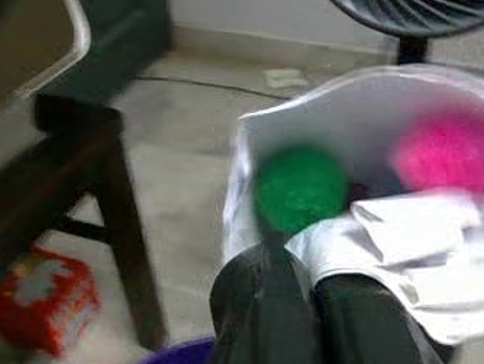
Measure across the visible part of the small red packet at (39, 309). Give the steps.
Physical size ≈ 16.9 cm
Opposite edges: (12, 343), (80, 260)
Size in pixels = √((80 − 12)² + (343 − 260)²) = 107 px
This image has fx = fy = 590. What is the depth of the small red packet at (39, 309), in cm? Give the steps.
Depth = focal length × physical size ÷ size in pixels = 590 × 16.9 ÷ 107 = 93.2 cm
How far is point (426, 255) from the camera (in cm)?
10.7
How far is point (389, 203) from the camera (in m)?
0.112
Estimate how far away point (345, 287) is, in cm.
8.0
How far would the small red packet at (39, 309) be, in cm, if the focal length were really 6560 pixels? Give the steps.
Depth = focal length × physical size ÷ size in pixels = 6560 × 16.9 ÷ 107 = 1036.1 cm
